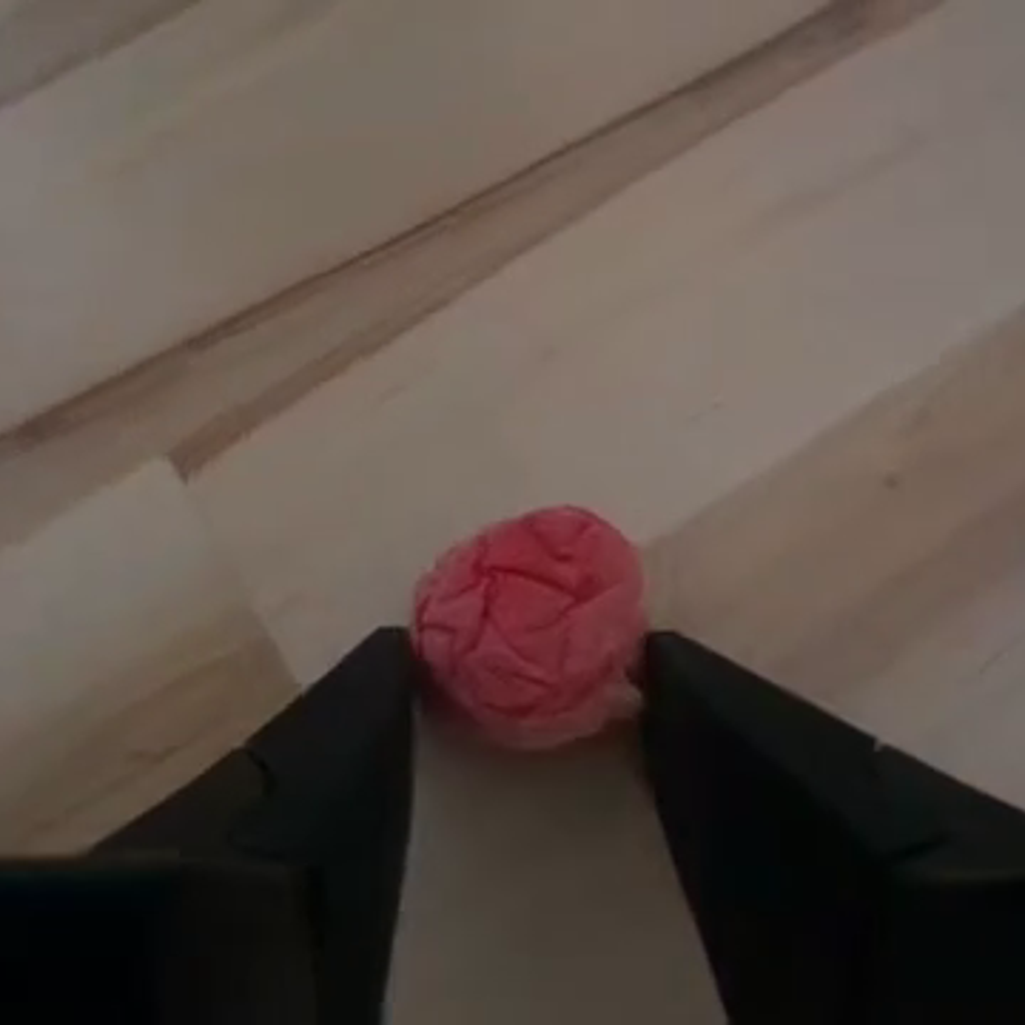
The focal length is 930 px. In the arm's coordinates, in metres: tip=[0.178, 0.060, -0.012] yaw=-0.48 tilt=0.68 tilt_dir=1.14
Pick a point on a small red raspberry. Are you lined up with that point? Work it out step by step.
Small red raspberry: pixel (525, 624)
Going straight down, the gripper lands at: (530, 682)
Offset right in the picture ~ -0.001 m
Offset up in the picture ~ 0.004 m
Picture right, in the arm's axes = (cos(yaw), sin(yaw)) = (cos(-0.48), sin(-0.48)) = (0.887, -0.462)
Picture up, in the arm's axes = (-sin(yaw), cos(yaw)) = (0.462, 0.887)
Move = offset right * picture right + offset up * picture up = -0.001 * (0.887, -0.462) + 0.004 * (0.462, 0.887) = (0.001, 0.004) m
Target = tip + move = (0.178, 0.060) + (0.001, 0.004) = (0.179, 0.064) m
Length of the move = sqrt(0.001**2 + 0.004**2) = 0.004 m
Lined up (within 0.02 m)? 0.004 < 0.02, so yes
